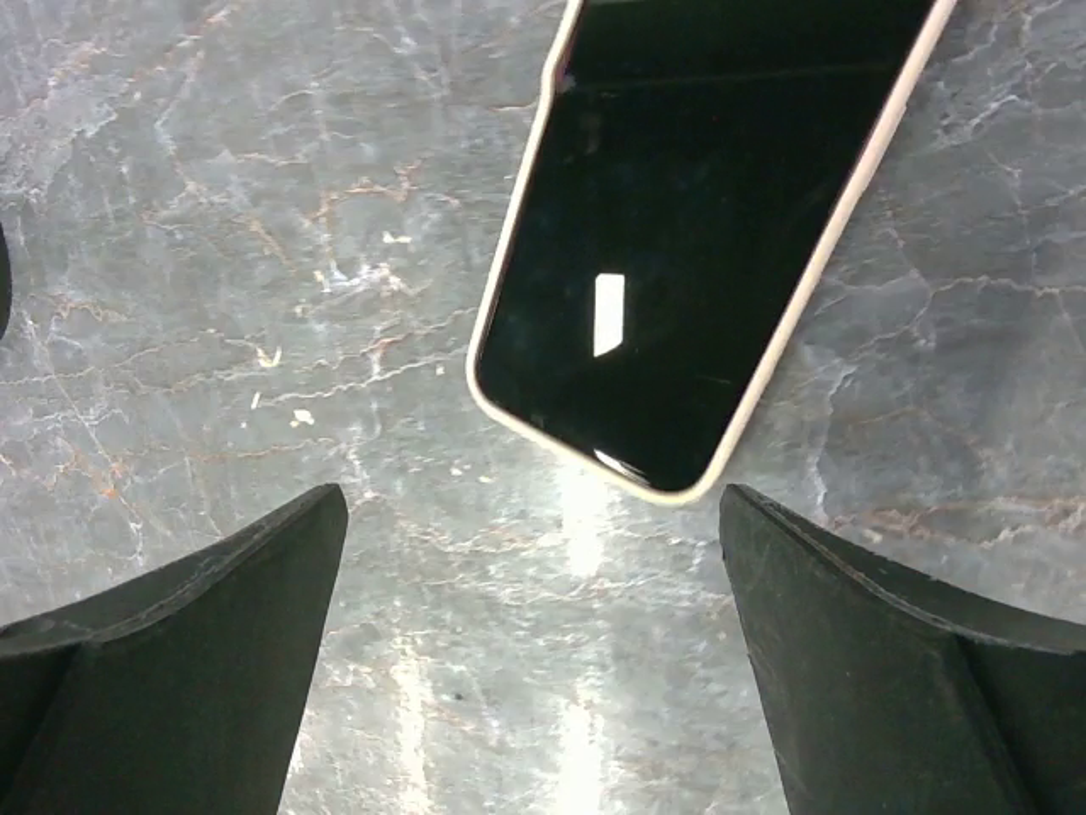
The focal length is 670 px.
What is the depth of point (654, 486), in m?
0.172
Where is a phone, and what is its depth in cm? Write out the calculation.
Location: (713, 238)
Edges: (534, 121), (826, 262)
Size in pixels = sqrt((826 - 534)^2 + (262 - 121)^2) = 324 px
Physical size ≈ 7.7 cm
Distance from the camera = focal length * physical size / size in pixels = 670 * 7.7 / 324 = 15.9 cm
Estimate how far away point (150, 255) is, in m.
0.249
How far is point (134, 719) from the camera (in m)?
0.073
